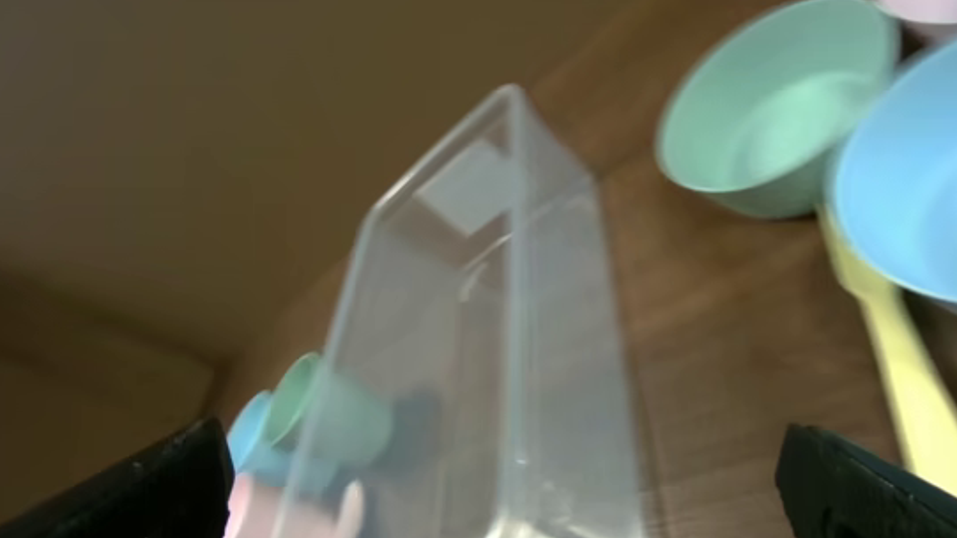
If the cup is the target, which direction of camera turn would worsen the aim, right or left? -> right
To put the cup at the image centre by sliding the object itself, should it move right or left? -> right
